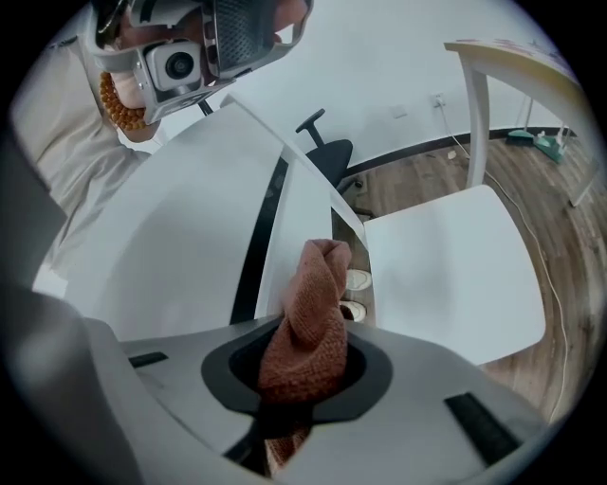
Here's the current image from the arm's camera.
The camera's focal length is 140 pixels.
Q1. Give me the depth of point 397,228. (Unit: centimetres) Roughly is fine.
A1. About 35 centimetres.

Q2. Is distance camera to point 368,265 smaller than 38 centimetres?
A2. No

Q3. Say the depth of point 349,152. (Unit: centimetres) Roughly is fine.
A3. Roughly 63 centimetres.

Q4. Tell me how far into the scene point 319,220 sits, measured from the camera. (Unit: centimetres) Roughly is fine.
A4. Roughly 21 centimetres.

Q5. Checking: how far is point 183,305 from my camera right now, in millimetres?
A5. About 72 millimetres from the camera.

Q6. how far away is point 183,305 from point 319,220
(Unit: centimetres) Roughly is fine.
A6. Close to 19 centimetres.

